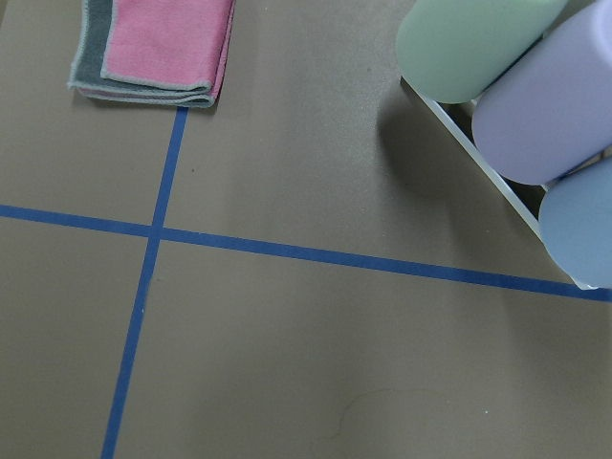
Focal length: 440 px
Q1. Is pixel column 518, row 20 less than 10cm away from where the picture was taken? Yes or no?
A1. No.

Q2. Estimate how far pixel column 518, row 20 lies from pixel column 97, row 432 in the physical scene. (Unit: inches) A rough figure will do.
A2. Around 16in.

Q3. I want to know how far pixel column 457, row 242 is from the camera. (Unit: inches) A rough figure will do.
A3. About 14in from the camera.

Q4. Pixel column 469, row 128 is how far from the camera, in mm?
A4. Close to 354mm.

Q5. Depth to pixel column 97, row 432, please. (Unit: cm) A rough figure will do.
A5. 35cm or so.

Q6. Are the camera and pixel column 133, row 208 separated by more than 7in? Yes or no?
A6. Yes.

